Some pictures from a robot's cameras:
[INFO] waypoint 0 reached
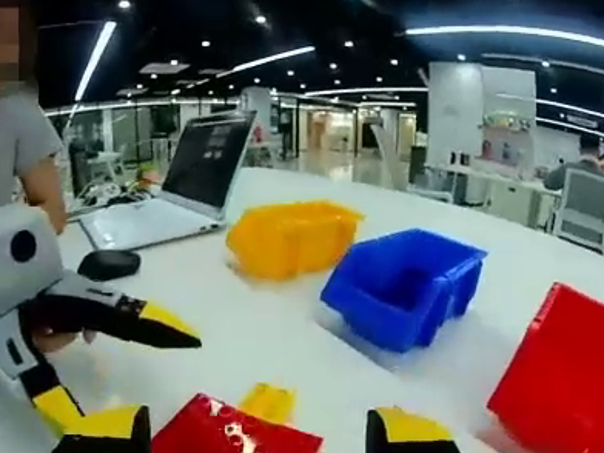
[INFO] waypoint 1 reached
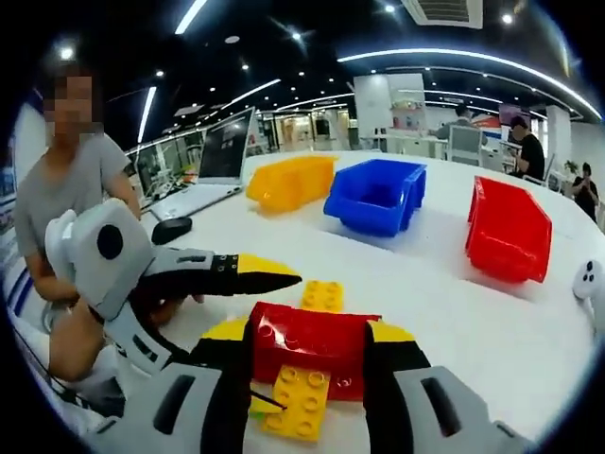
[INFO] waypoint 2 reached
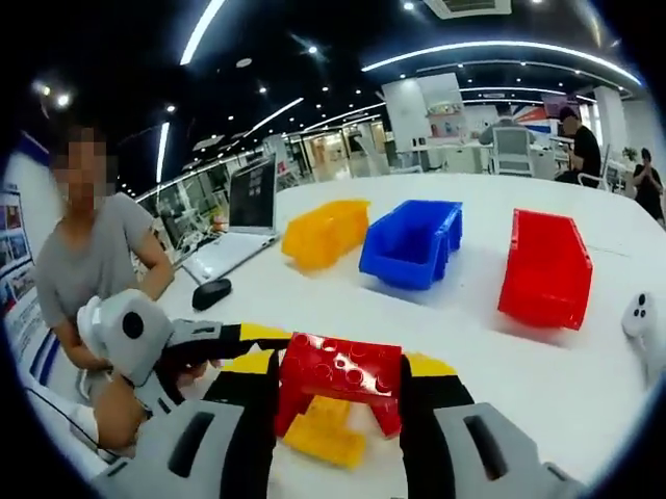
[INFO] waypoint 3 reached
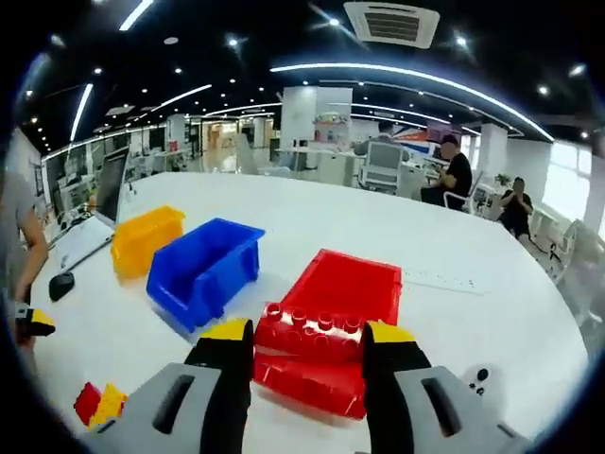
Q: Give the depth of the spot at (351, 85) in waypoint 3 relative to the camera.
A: 4.00 metres
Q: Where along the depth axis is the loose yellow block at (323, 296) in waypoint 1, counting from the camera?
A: 0.15 metres
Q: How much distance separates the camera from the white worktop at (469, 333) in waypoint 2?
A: 0.20 metres
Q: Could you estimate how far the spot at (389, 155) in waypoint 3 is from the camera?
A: 2.13 metres
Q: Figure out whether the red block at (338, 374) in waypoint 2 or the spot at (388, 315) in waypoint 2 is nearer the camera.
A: the red block at (338, 374) in waypoint 2
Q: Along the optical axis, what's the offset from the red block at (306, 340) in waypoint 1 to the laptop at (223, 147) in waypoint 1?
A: 0.50 metres
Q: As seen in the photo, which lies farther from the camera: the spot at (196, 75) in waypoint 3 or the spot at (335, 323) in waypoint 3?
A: the spot at (196, 75) in waypoint 3
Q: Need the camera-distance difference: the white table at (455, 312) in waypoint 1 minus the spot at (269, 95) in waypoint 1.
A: -4.35 metres
